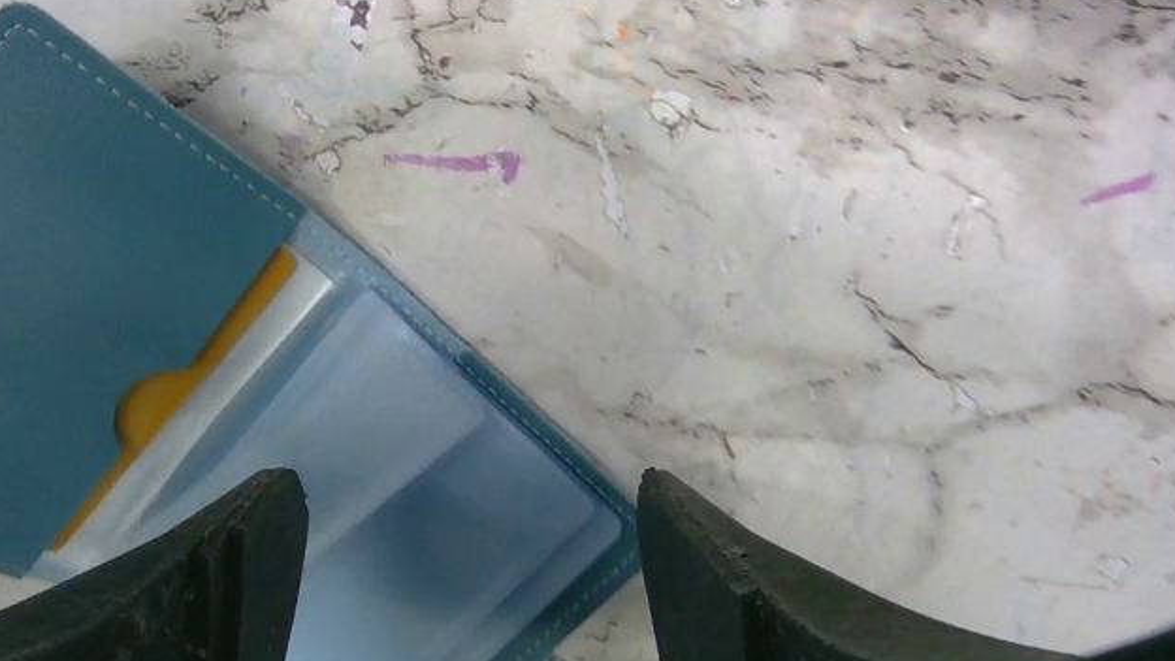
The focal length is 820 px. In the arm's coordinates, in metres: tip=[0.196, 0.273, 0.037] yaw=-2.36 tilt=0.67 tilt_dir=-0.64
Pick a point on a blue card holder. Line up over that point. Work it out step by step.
Blue card holder: at (72, 230)
Going straight down, the gripper lands at: (483, 456)
Error right in the picture: about -0.070 m
Error up in the picture: about 0.047 m
Picture right, in the arm's axes = (cos(yaw), sin(yaw)) = (cos(-2.36), sin(-2.36)) = (-0.710, -0.704)
Picture up, in the arm's axes = (-sin(yaw), cos(yaw)) = (0.704, -0.710)
Move = error right * picture right + error up * picture up = -0.070 * (-0.710, -0.704) + 0.047 * (0.704, -0.710) = (0.083, 0.016) m
Target = tip + move = (0.196, 0.273) + (0.083, 0.016) = (0.279, 0.289) m
Distance to move = sqrt(0.083^2 + 0.016^2) = 0.085 m
Lined up to begin with (within 0.02 m)? 0.085 >= 0.02, so no
